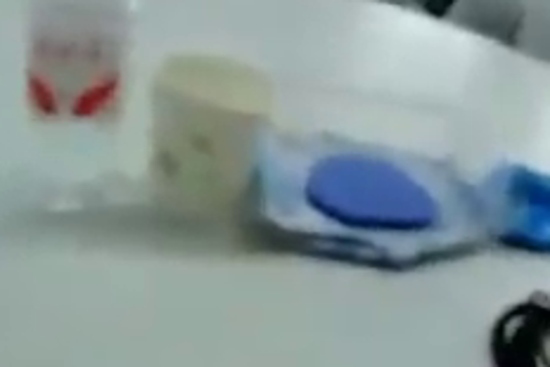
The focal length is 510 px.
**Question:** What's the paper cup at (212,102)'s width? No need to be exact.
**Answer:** about 6 cm

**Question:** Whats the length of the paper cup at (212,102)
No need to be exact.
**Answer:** about 9 cm

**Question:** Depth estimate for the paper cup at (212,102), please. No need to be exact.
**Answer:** about 25 cm

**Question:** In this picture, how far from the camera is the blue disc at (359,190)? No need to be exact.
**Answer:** about 34 cm

